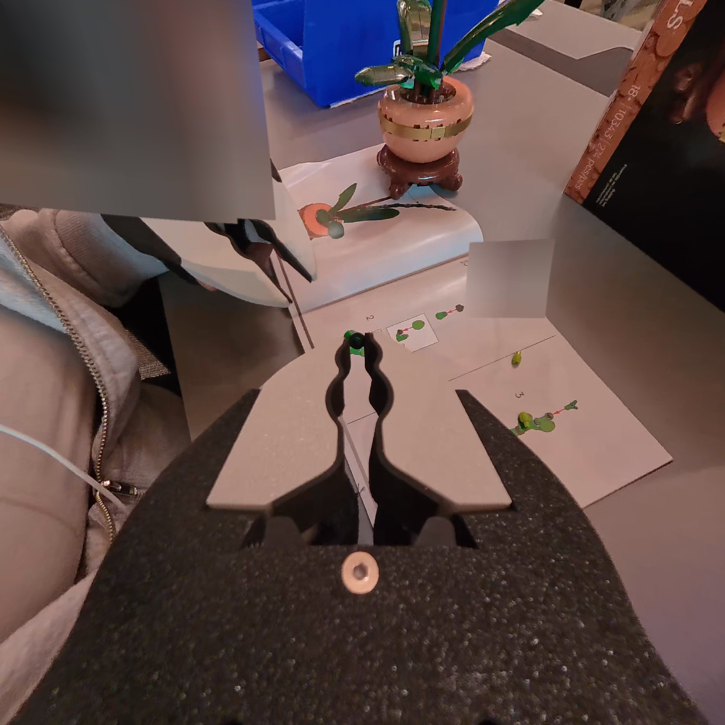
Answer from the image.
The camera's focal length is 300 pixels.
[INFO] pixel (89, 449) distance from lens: 19 centimeters
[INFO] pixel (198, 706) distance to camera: 4 centimeters
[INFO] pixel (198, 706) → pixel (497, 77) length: 62 centimeters
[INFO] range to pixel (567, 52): 44 centimeters
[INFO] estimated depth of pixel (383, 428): 8 centimeters
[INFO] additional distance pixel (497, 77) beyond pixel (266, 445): 35 centimeters
